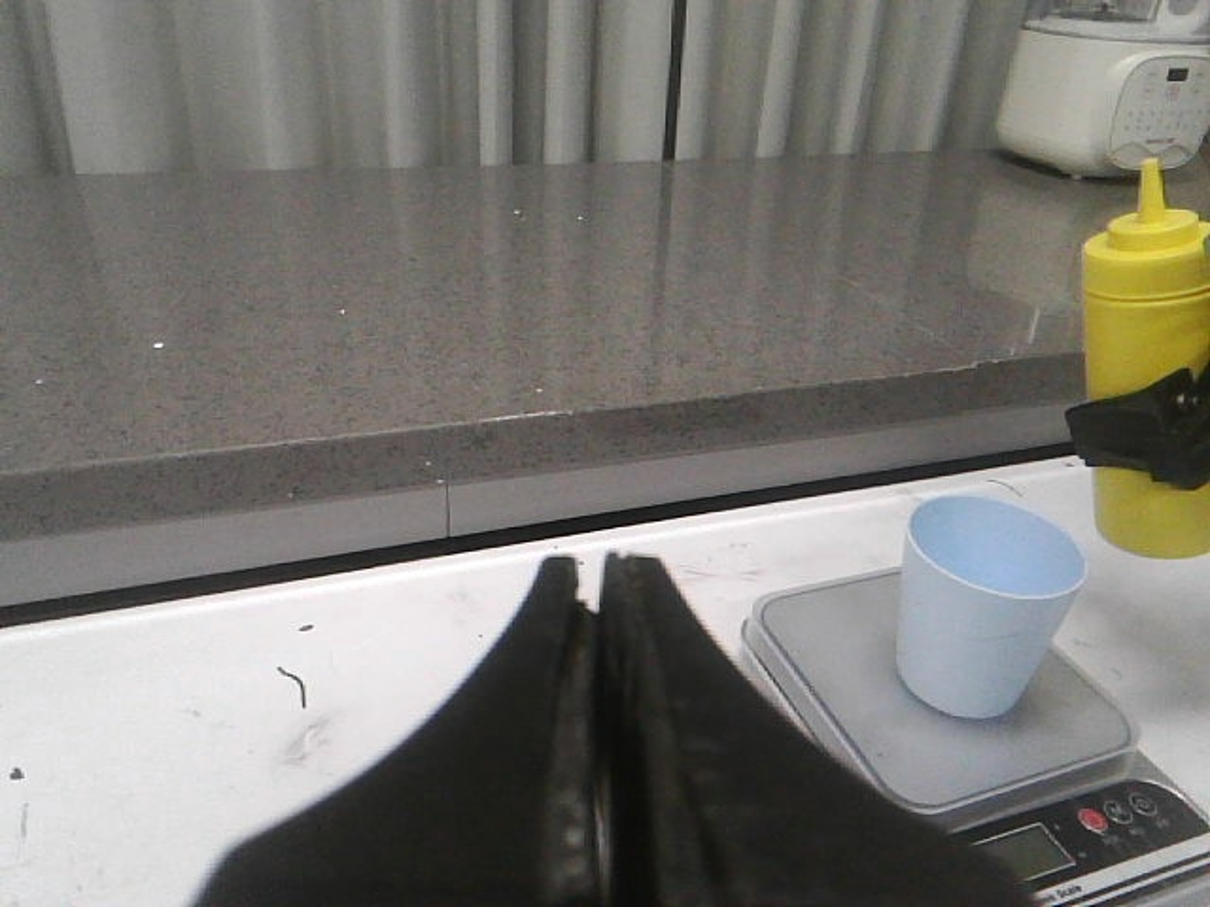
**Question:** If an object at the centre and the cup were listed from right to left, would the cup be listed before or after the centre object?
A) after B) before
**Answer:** B)

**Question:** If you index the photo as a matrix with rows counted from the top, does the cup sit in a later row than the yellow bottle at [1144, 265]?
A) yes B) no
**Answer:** A)

